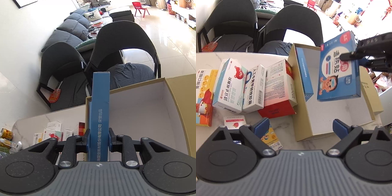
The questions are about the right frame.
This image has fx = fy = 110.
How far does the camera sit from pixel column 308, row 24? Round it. around 0.80m
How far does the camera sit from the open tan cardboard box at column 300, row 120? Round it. around 0.27m
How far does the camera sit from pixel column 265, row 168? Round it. around 0.05m
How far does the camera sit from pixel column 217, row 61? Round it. around 0.34m
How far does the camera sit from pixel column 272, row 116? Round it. around 0.30m
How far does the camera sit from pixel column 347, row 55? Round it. around 0.20m
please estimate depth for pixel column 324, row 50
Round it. around 0.27m
